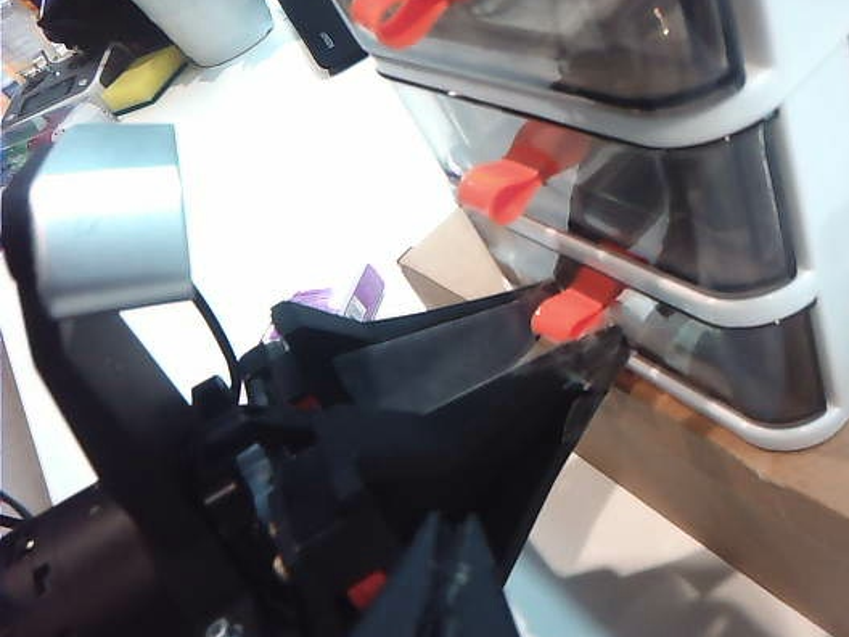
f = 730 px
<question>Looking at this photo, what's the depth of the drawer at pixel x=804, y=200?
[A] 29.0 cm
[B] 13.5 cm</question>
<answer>B</answer>
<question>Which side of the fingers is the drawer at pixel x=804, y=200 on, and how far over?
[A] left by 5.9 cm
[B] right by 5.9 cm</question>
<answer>B</answer>
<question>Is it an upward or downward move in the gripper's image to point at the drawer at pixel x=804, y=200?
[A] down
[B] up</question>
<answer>B</answer>
